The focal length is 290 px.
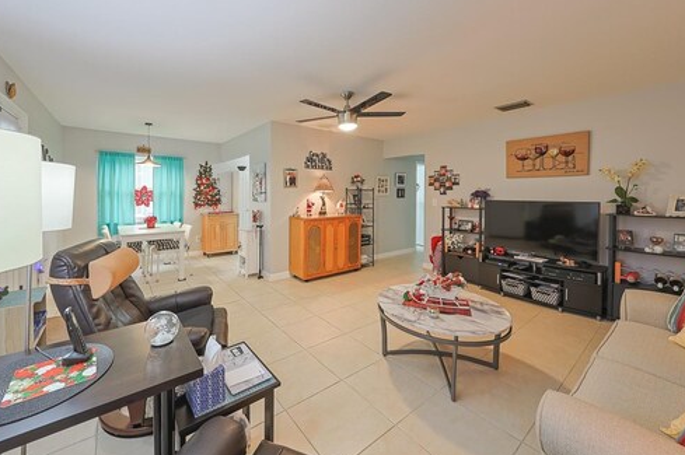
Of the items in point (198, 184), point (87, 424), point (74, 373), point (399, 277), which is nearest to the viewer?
point (74, 373)

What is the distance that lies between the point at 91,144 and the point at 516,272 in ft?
22.5

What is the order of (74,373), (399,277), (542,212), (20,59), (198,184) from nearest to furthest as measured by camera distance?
(74,373), (20,59), (542,212), (399,277), (198,184)

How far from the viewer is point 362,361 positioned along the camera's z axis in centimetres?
243

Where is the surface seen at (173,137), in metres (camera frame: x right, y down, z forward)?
(-3.39, -1.81, 5.31)

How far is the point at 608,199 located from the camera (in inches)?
140

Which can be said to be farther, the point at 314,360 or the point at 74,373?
the point at 314,360

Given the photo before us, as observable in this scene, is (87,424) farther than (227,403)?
Yes

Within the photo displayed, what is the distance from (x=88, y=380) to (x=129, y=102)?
11.4 ft

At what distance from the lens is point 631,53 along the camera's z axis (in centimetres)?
235

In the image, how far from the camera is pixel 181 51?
201 cm

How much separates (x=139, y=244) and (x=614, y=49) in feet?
20.5

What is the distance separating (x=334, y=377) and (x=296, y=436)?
0.55m

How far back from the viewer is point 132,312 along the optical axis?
184cm

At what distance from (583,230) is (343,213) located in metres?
3.10

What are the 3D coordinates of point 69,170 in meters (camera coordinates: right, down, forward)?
(-1.40, -0.30, 1.33)

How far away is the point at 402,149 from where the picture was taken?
17.9 ft

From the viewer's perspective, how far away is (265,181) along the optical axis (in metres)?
4.30

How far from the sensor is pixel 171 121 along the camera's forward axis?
404 centimetres

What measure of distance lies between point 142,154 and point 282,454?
18.4 ft

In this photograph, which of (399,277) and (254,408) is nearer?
(254,408)

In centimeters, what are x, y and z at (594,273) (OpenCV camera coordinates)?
(263, 45, 342)

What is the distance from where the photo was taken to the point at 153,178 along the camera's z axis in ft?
17.2
